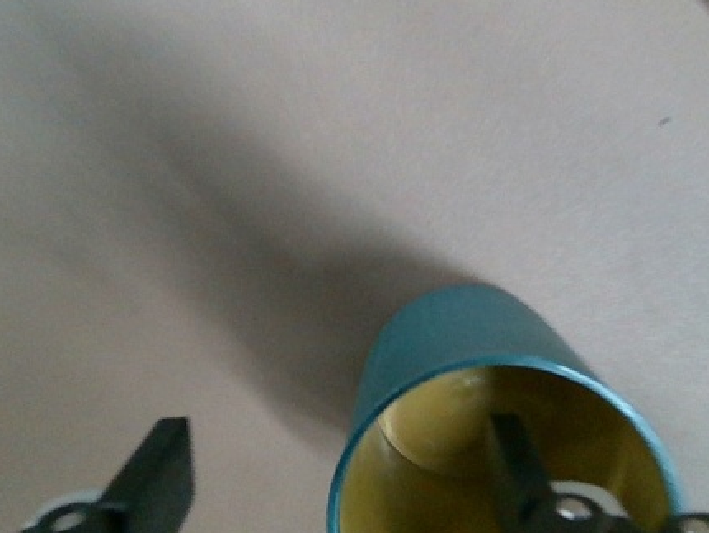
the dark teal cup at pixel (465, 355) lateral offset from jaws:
3cm right
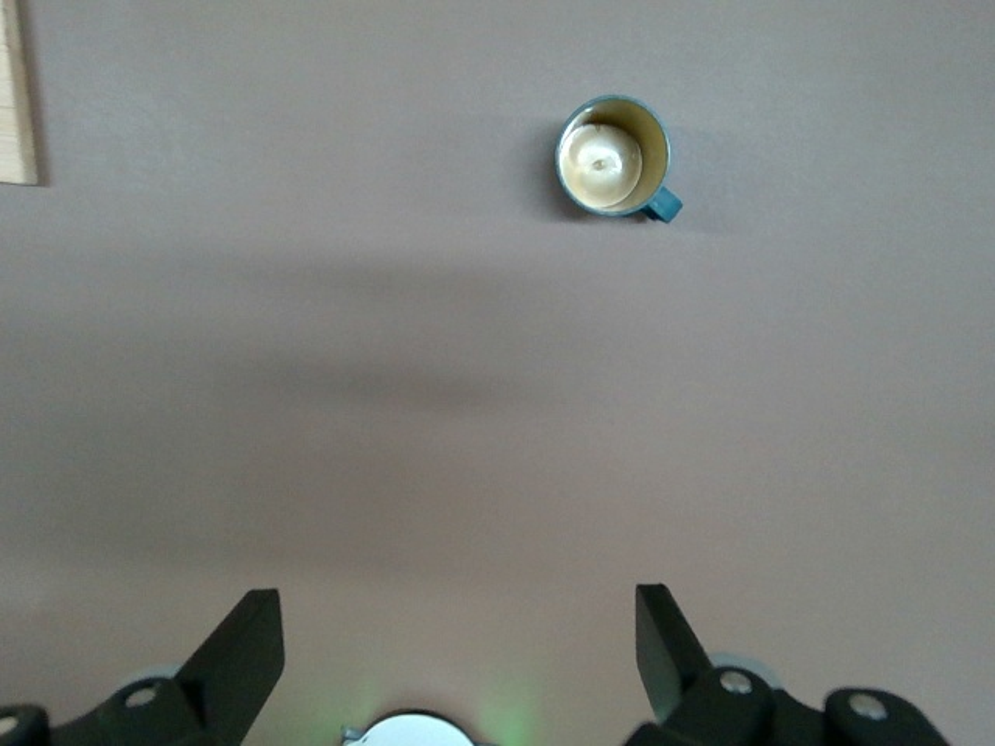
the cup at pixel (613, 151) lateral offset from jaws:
11cm right
